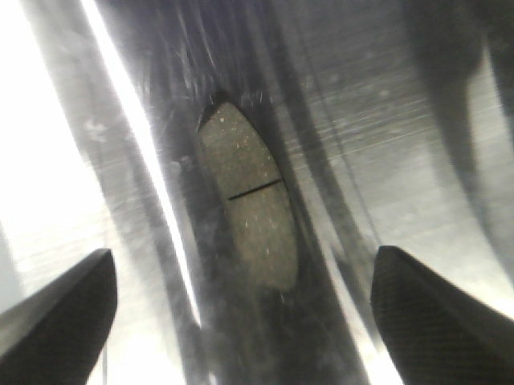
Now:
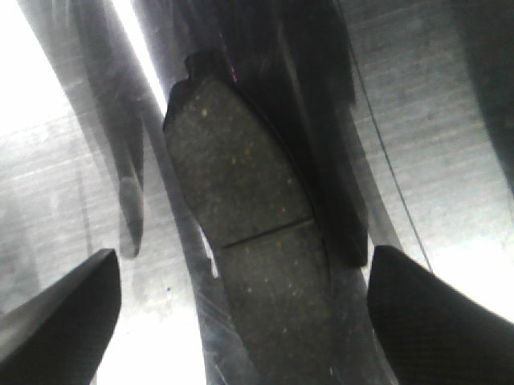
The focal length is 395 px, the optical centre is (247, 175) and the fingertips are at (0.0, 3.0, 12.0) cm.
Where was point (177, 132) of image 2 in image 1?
[206, 130]
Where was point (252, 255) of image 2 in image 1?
[248, 202]
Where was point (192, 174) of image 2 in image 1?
[214, 154]
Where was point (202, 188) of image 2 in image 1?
[220, 162]
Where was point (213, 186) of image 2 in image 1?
[226, 161]
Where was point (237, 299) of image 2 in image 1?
[239, 230]
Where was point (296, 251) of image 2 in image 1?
[273, 199]
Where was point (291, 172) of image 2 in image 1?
[270, 153]
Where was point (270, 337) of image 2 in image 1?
[258, 255]
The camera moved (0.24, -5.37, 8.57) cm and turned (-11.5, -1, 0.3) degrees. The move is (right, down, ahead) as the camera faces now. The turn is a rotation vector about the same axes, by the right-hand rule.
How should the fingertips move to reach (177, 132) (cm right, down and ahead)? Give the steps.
Match in image 1: (206, 130)
Lens distortion: small
Without the rotation = (206, 130) rotated by (11.5, 1, -0.3) degrees = (211, 47)
Shift in y = 47 - 132 = -85 px
Pixels from centre = 47 - 175 = -128 px
Depth = (focal length * move down - pixels from centre * move ahead) / shift = (395 * (-5.37) - (-128) * 8.57) / (-85) = (-2121.15 - (-1096.96)) / (-85) = -1024.19 / (-85) = 12.0 cm
Right of the camera = (x - centre x) * depth / focal length = (177 - 247) * 12.0 / 395 = -2.1 cm
Down from the camera = (y - centre y) * depth / focal length = (132 - 175) * 12.0 / 395 = -1.3 cm
Offset = (right, down, depth) - fingertips = (-2.1, -1.3, 12.0) - (0.0, 3.0, 12.0) = (-2.1, -4.3, 0.0) cm
Between the fingers? no
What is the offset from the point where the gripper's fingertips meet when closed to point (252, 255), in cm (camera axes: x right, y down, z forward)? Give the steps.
Match in image 1: (248, 202)
Lens distortion: small
Without the rotation = (248, 202) rotated by (11.5, 1, -0.3) degrees = (255, 122)
Shift in y = 122 - 255 = -133 px
Pixels from centre = 122 - 175 = -53 px
Depth = (focal length * move down - pixels from centre * move ahead) / shift = (395 * (-5.37) - (-53) * 8.57) / (-133) = (-2121.15 - (-454.21)) / (-133) = -1666.94 / (-133) = 12.5 cm
Right of the camera = (x - centre x) * depth / focal length = (252 - 247) * 12.5 / 395 = 0.2 cm
Down from the camera = (y - centre y) * depth / focal length = (255 - 175) * 12.5 / 395 = 2.5 cm
Offset = (right, down, depth) - fingertips = (0.2, 2.5, 12.5) - (0.0, 3.0, 12.0) = (0.2, -0.5, 0.5) cm
Between the fingers? maybe
